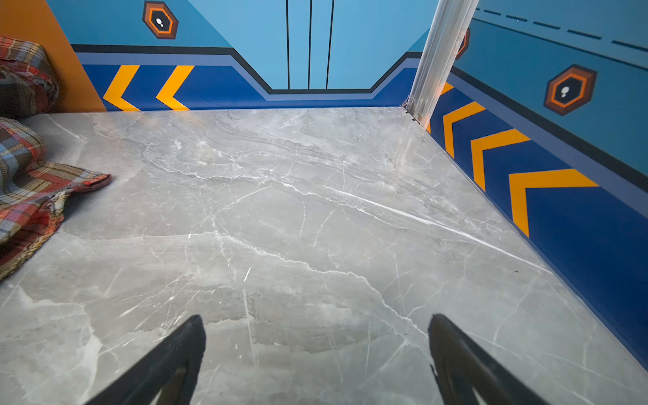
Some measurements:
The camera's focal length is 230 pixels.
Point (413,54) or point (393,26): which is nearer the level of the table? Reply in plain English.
It's point (413,54).
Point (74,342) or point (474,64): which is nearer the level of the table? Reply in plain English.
It's point (74,342).
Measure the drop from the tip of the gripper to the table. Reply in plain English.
I'd estimate 3.2 in.
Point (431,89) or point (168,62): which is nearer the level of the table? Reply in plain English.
It's point (431,89).
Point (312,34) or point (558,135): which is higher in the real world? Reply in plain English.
It's point (312,34).
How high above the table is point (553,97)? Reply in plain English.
It's 3.6 in up.
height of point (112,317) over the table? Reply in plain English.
Its height is 0.0 in.
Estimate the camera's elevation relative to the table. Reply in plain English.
It's 7.2 in up.
